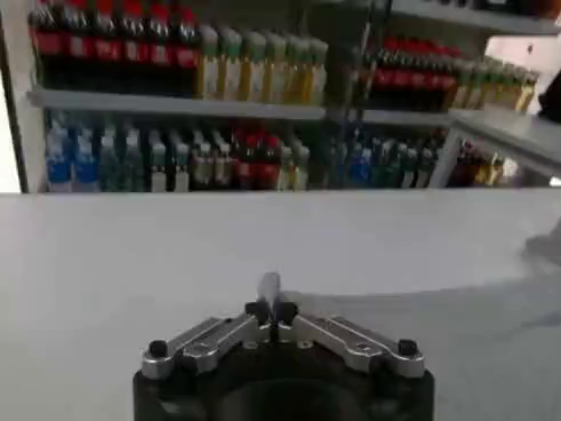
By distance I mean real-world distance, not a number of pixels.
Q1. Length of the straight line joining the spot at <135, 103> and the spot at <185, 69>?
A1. 17.8 cm

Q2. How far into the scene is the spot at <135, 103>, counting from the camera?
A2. 103.1 cm

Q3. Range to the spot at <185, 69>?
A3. 108.0 cm

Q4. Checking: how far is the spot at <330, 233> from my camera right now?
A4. 41.7 cm

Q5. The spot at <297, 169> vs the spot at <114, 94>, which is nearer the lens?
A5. The spot at <114, 94>

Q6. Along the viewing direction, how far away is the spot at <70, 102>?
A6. 97.1 cm

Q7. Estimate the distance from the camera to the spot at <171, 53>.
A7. 103.6 cm

